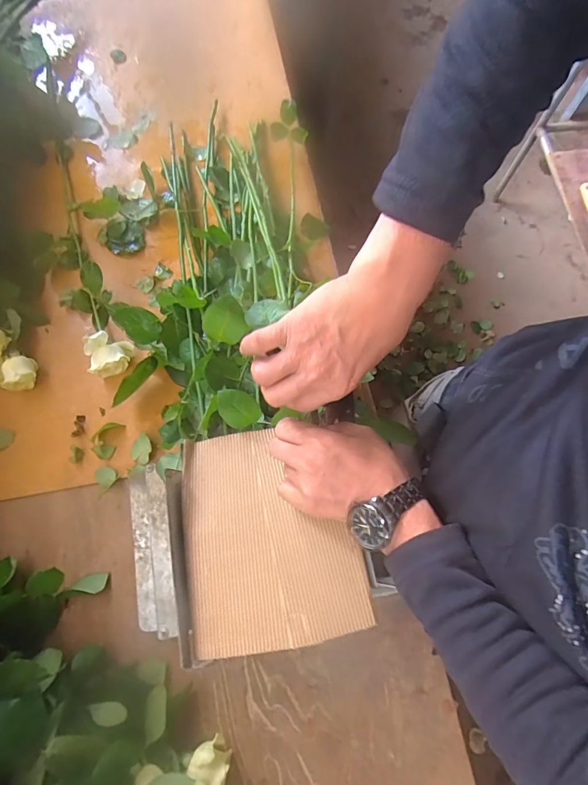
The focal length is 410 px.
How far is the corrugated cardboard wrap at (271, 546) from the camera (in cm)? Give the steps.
Edges: (269, 430), (269, 652)
Real size ≈ 22.6 cm
Apparent size = 652 − 430 = 222 px
Depth = focal length × real size ÷ apparent size = 410 × 22.6 ÷ 222 = 41.7 cm
